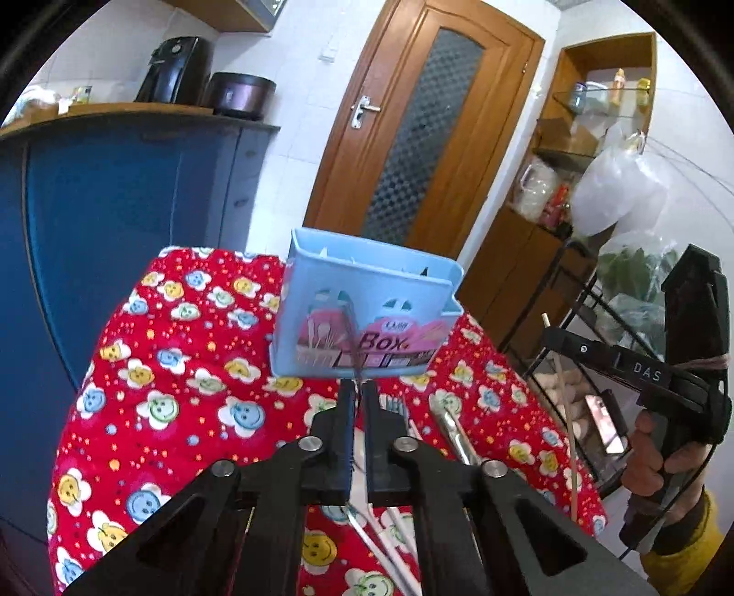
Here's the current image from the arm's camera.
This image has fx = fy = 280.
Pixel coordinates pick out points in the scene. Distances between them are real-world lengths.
distance the point at (373, 538) to the point at (377, 195): 1410 mm
the point at (384, 459) depth from viewpoint: 76 mm
real distance the point at (324, 91) to the point at (194, 375): 1392 mm
the point at (180, 170) camera distance: 573 mm
further back: the point at (324, 91) or the point at (373, 538): the point at (324, 91)
dist the point at (180, 170) to the point at (384, 459): 820 mm
deeper object, the point at (377, 195) vs the point at (290, 450): the point at (377, 195)
camera depth of the point at (194, 375): 238 mm
